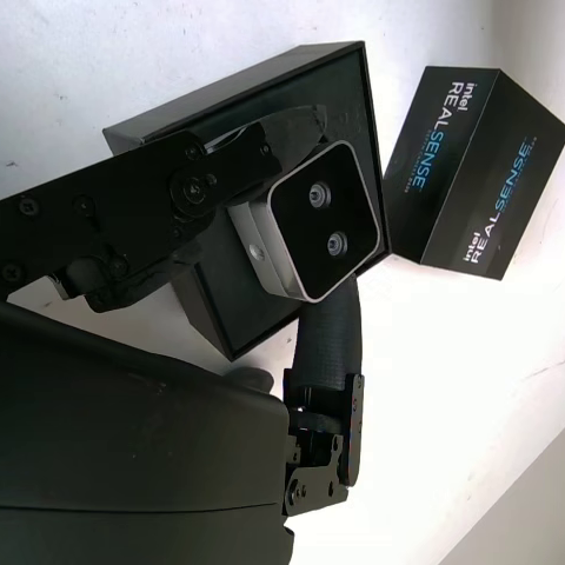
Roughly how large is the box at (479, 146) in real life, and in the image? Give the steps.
True size: about 9.1 cm
Edges: (432, 265), (507, 76)
Size in pixels = sqrt((507 - 432)^2 + (265 - 76)^2) = 203 px
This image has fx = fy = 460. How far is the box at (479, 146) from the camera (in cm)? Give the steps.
Distance = focal length * true size / size in pixels = 460 * 9.1 / 203 = 20.6 cm
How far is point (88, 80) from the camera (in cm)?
14.5
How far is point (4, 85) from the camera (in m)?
0.13
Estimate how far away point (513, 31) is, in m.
0.26
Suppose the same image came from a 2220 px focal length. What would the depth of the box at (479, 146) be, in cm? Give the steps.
Distance = focal length * true size / size in pixels = 2220 * 9.1 / 203 = 99.5 cm
